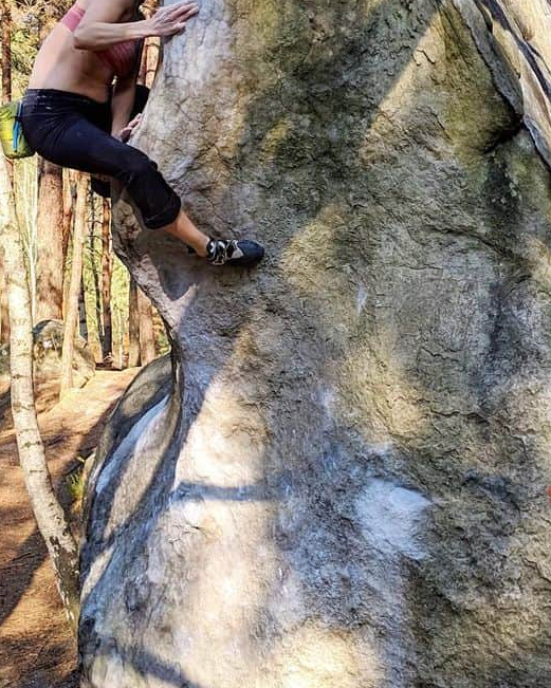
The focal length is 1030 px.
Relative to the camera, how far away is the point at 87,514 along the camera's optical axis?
610 cm

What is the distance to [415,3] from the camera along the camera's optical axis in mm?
4194

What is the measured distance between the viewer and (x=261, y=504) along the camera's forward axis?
458 centimetres

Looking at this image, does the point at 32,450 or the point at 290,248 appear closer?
the point at 290,248

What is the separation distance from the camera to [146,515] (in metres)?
5.23

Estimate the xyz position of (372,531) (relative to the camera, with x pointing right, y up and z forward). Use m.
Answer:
(0.39, -0.75, 4.26)

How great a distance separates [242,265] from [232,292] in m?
0.14

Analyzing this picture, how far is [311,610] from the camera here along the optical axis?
4.36 meters

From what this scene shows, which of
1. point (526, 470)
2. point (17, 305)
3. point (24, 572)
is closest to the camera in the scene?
point (526, 470)

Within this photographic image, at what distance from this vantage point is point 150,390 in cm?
661

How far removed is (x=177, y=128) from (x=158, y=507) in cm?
186

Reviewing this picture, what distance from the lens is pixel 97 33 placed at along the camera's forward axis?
4203 mm

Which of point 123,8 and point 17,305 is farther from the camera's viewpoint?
point 17,305

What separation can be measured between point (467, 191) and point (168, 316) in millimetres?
1521

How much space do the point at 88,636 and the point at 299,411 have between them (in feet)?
5.50

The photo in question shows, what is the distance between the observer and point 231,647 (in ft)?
14.9

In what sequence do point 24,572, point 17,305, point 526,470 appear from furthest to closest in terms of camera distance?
point 24,572, point 17,305, point 526,470

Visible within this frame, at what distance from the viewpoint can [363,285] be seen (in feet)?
14.3

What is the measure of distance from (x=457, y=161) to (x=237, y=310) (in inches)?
46.3

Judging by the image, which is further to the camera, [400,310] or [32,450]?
[32,450]

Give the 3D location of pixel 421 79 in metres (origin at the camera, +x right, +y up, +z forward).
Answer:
(0.61, 1.10, 4.20)

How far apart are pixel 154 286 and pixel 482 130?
165 cm

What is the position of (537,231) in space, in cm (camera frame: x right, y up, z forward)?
(107, 46, 416)
